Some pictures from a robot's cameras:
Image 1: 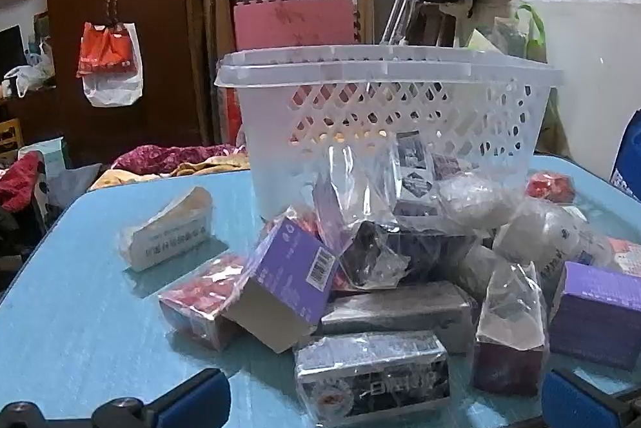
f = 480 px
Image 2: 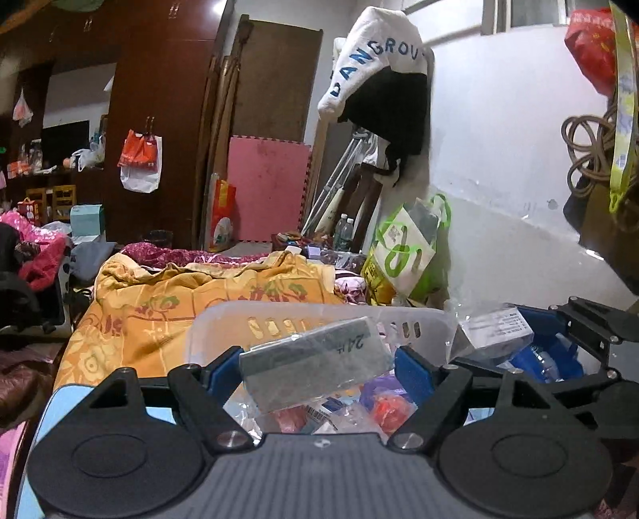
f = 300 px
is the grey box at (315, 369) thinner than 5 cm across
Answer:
Yep
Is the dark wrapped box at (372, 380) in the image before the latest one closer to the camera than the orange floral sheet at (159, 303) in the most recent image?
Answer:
Yep
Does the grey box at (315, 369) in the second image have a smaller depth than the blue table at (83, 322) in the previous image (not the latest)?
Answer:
Yep
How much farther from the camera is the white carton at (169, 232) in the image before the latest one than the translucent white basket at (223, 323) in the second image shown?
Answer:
7.5 cm
